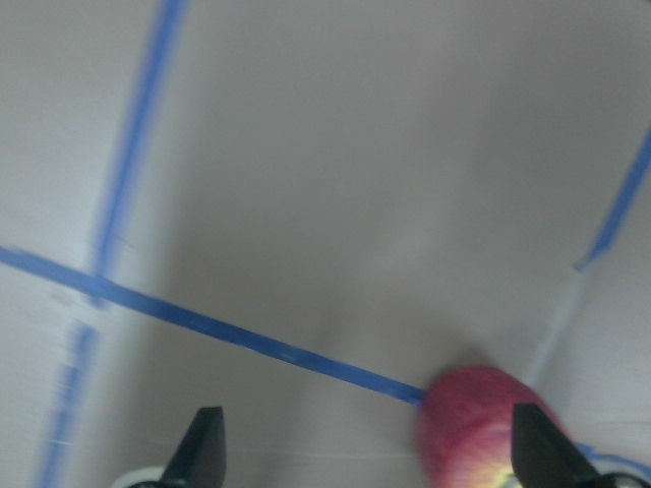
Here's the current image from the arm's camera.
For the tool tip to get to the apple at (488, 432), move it 6.4 cm to the right, 4.0 cm down and 6.3 cm forward.
